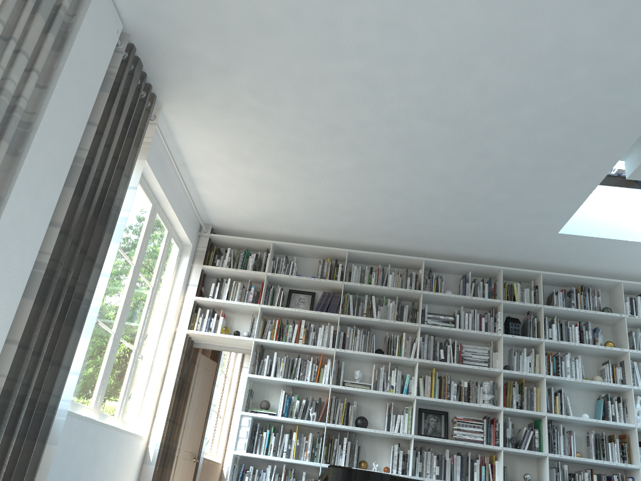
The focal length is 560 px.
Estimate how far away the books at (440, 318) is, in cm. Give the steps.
Endpoints: (427, 317), (454, 319)
Real size ≈ 28.5 cm
Size in pixels = √((454 − 427)² + (319 − 317)²) = 27 px
Depth = focal length × real size ÷ size in pixels = 560 × 28.5 ÷ 27 = 591.1 cm
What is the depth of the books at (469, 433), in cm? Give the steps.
Endpoints: (452, 432), (483, 434)
Real size ≈ 30.1 cm
Size in pixels = √((483 − 452)² + (434 − 432)²) = 31 px
Depth = focal length × real size ÷ size in pixels = 560 × 30.1 ÷ 31 = 543.7 cm
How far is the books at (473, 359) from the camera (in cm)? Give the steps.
Endpoints: (461, 360), (489, 360)
Real size ≈ 29.0 cm
Size in pixels = 489 − 461 = 28 px
Depth = focal length × real size ÷ size in pixels = 560 × 29.0 ÷ 28 = 580.0 cm
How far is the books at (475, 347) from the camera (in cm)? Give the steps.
Endpoints: (459, 344), (489, 346)
Real size ≈ 31.8 cm
Size in pixels = √((489 − 459)² + (346 − 344)²) = 30 px
Depth = focal length × real size ÷ size in pixels = 560 × 31.8 ÷ 30 = 593.6 cm
